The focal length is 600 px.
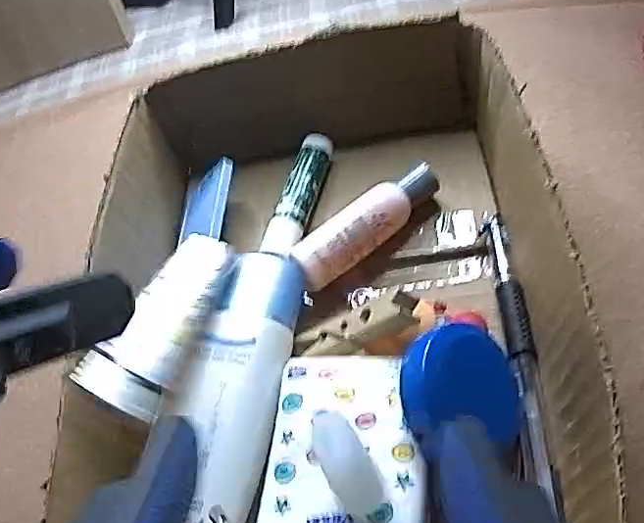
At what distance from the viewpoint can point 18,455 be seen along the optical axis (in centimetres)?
25.5

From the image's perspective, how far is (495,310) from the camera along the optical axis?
0.773ft

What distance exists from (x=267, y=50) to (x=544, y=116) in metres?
0.144

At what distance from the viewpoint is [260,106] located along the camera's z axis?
29.2 centimetres

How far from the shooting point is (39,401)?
270 millimetres

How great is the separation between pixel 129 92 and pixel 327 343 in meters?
0.262

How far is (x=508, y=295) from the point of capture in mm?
227

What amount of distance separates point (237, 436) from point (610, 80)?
265mm

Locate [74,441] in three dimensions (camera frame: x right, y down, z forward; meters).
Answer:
(-0.085, 0.061, 0.189)

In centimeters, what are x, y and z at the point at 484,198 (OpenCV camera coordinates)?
(7.3, -2.8, 26.5)

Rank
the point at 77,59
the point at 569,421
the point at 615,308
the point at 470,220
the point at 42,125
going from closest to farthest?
the point at 569,421 → the point at 615,308 → the point at 470,220 → the point at 42,125 → the point at 77,59

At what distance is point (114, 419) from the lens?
8.34 inches

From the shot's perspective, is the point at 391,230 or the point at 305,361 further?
the point at 391,230

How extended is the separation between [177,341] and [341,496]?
0.081 m

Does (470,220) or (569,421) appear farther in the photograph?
(470,220)

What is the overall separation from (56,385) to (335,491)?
6.49 inches

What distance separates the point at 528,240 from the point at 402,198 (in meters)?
0.059

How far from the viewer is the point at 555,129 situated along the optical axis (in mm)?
287

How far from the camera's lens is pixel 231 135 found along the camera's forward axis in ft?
1.000

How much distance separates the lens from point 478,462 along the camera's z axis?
9.7 cm

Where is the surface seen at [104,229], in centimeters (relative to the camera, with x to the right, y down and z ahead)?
(-8.8, -1.3, 23.6)

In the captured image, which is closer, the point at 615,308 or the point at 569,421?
the point at 569,421

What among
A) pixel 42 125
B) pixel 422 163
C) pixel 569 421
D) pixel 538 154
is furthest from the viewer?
pixel 42 125
